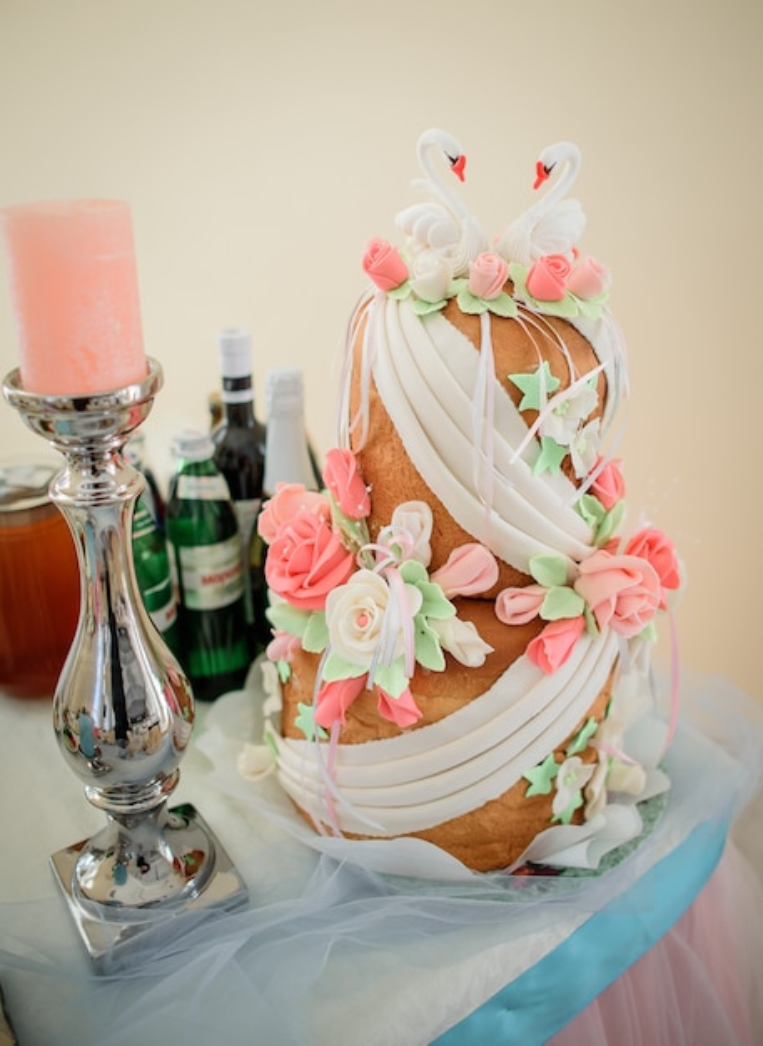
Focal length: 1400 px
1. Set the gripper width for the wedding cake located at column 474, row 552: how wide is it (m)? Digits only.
0.26
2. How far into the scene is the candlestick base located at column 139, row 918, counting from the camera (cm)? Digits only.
89
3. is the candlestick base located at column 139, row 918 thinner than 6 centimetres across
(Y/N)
N
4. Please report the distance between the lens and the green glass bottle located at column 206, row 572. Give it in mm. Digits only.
1113
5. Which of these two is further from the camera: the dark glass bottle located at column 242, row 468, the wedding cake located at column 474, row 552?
dark glass bottle
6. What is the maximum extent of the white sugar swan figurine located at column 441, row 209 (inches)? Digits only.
4
